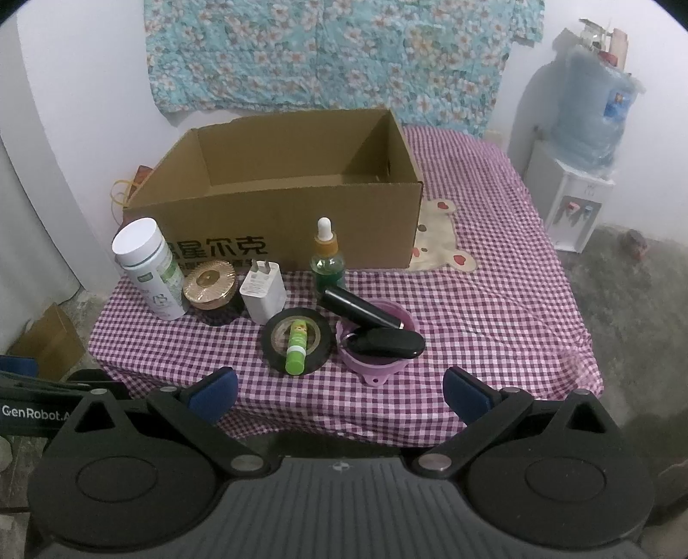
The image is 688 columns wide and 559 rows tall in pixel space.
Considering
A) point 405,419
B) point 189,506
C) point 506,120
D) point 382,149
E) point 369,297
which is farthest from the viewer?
point 506,120

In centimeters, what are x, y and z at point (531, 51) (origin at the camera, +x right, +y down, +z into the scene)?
(60.9, -77.9, 68.8)

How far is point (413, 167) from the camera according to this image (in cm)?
28.4

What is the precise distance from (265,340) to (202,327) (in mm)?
80

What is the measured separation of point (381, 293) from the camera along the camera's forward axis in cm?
33.2

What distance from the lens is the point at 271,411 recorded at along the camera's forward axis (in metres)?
0.268

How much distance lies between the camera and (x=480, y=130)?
0.935 meters

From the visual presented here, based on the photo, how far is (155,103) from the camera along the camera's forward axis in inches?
35.07

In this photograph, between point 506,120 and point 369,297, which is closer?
point 369,297

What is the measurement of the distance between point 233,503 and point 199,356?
0.278m

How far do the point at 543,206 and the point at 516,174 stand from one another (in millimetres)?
594

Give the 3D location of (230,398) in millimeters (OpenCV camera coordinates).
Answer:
(-41, 39, 109)

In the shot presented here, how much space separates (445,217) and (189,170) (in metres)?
0.368

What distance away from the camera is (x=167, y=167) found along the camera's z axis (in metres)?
0.354

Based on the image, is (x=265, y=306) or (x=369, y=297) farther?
(x=369, y=297)

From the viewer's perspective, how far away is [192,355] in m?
0.292

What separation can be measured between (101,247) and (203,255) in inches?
29.08

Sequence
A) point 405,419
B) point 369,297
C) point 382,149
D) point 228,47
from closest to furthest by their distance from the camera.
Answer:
point 405,419 → point 369,297 → point 382,149 → point 228,47

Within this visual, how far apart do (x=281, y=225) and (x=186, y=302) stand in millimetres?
134

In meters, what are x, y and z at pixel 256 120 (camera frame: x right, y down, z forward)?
(-0.123, -0.247, 0.405)

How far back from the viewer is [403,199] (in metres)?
0.279

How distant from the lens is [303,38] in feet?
2.528

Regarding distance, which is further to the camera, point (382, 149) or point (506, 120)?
point (506, 120)
